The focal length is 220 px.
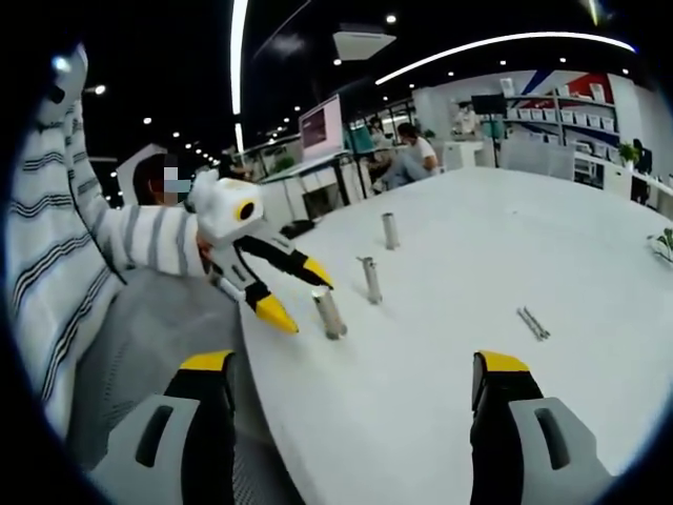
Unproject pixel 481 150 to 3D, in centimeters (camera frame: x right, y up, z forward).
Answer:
(228.7, 181.7, 302.0)

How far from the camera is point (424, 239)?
0.406 metres

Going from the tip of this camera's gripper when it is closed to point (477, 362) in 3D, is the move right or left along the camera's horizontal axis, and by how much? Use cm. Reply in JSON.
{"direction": "right", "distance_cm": 5.9}

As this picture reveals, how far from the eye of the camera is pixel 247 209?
0.730 ft

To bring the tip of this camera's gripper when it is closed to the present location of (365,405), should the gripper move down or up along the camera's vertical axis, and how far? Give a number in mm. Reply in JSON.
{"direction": "down", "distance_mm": 67}

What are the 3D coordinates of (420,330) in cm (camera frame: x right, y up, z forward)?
(7.9, -8.0, 22.4)

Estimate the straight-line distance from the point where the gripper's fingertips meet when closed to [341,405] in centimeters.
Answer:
8.3

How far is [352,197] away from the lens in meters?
2.240

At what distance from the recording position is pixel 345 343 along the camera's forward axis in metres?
0.236

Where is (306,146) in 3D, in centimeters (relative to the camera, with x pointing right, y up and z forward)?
(-19.6, 52.8, 96.7)

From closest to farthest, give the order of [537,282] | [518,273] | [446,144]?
[537,282]
[518,273]
[446,144]

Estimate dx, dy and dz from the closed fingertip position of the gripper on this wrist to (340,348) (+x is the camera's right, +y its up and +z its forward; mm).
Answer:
(-12, -38, 105)

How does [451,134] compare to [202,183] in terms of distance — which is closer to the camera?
[202,183]

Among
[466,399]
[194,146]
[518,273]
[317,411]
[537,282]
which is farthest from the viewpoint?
[194,146]

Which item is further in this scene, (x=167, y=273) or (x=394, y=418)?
(x=167, y=273)

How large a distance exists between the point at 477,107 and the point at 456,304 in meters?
4.043

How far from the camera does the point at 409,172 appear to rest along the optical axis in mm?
2118

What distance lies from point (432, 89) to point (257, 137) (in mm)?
4424

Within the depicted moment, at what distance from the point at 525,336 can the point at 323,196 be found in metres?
2.431

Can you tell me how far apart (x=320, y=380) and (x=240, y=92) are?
15.065ft

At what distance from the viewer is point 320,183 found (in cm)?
205.6

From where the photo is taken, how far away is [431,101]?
4.267 m

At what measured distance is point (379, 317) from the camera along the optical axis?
260mm

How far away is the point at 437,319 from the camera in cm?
23.1

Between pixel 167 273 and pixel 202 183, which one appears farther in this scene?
pixel 167 273

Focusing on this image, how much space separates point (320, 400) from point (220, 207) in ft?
0.699

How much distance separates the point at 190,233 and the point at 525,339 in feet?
1.350
